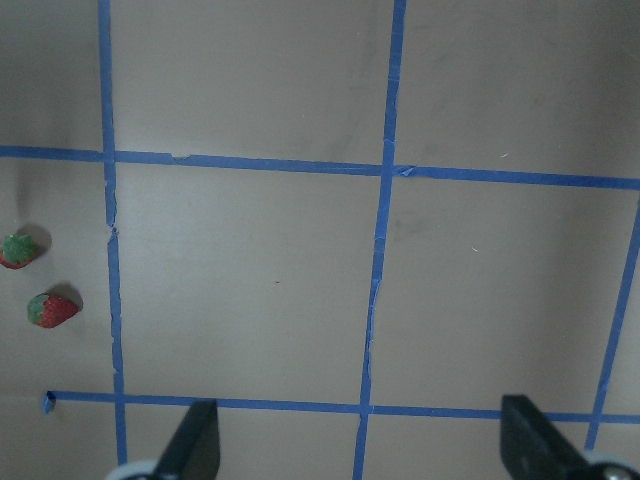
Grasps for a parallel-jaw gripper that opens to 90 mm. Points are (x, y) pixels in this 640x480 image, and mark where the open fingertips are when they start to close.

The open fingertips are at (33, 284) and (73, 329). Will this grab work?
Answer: Yes

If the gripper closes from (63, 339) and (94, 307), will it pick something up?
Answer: No

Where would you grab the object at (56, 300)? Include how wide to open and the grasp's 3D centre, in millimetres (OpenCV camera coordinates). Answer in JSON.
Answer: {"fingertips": [[38, 335], [75, 275]], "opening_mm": 73, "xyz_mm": [-243, 59, 426]}

